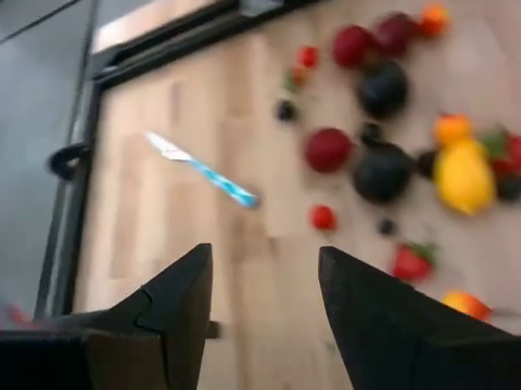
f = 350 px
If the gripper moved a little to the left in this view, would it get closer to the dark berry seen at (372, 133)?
no

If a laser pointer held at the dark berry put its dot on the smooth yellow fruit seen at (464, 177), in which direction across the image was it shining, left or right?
right

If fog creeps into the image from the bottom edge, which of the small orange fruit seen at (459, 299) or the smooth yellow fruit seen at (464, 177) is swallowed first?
the small orange fruit

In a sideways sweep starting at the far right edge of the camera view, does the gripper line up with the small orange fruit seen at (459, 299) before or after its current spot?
before

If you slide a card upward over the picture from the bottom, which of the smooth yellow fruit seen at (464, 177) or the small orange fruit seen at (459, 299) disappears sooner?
the small orange fruit

